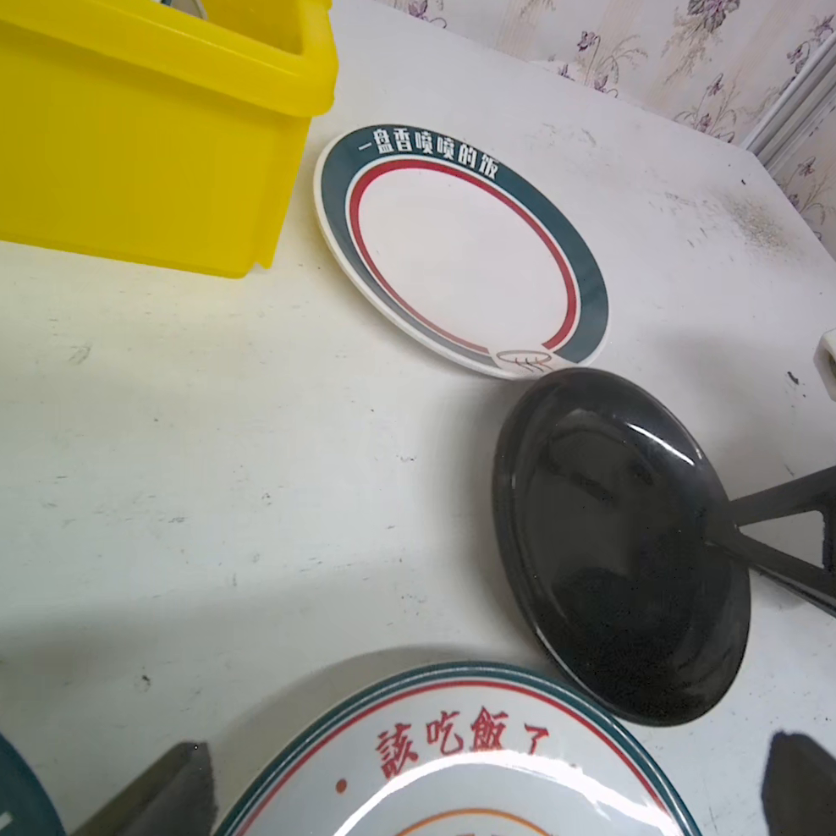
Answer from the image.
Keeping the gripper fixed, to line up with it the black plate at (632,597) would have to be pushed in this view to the left.
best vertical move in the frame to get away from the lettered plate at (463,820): up
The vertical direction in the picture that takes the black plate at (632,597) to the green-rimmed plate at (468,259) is up.
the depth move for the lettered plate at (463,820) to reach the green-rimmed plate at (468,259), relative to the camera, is farther
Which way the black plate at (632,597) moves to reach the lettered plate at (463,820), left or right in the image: left.
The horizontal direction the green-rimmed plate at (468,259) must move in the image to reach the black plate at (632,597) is right.
